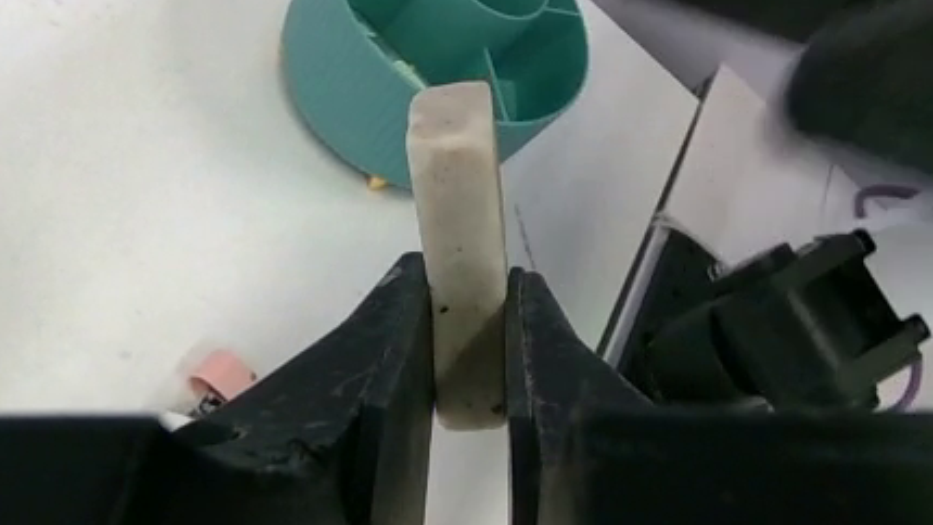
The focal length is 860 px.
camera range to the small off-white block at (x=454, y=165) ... 12 centimeters.
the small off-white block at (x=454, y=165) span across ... 1 centimeter.
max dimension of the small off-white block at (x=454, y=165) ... 5 centimeters.
